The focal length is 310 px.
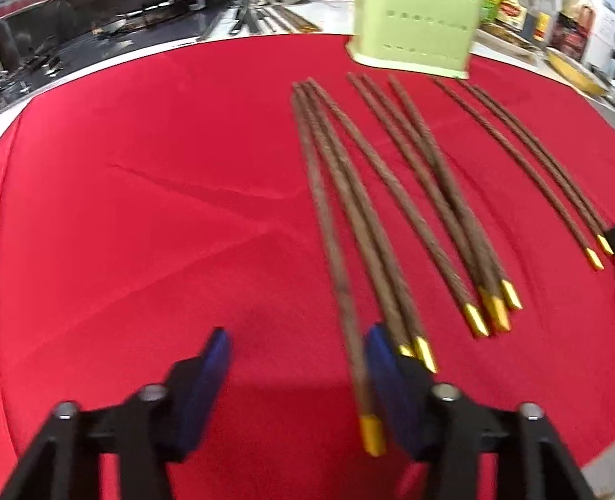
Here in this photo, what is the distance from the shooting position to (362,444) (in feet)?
0.340

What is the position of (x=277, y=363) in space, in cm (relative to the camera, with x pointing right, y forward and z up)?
(-1.2, 12.2, -4.7)

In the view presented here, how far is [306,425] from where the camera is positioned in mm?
108

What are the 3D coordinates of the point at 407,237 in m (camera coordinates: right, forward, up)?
(0.054, 0.159, 0.007)

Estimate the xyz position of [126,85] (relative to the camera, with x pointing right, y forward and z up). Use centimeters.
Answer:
(-20.5, 27.3, 19.1)

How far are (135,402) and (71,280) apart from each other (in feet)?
0.386

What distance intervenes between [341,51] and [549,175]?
0.261m

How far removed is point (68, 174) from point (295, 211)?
193 millimetres

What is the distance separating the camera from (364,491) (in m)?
0.092

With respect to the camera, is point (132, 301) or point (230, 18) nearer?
point (132, 301)

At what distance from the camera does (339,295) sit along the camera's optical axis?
138mm

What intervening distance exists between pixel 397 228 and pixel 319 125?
10.0 cm

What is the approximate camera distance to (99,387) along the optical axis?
10.9 centimetres

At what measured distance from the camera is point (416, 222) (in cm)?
16.1

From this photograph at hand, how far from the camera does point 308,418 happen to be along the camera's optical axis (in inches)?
4.32

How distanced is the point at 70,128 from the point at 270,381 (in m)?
0.314

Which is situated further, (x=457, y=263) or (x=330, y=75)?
(x=330, y=75)

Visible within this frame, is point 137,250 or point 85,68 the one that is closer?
point 137,250

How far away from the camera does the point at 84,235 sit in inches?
6.18

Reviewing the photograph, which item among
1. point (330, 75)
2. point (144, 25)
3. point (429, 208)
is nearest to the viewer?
point (429, 208)

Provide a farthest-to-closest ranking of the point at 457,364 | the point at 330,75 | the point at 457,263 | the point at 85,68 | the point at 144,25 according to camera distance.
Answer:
the point at 144,25 → the point at 85,68 → the point at 330,75 → the point at 457,263 → the point at 457,364

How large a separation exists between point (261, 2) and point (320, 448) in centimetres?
72.4

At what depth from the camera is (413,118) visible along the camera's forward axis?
221mm
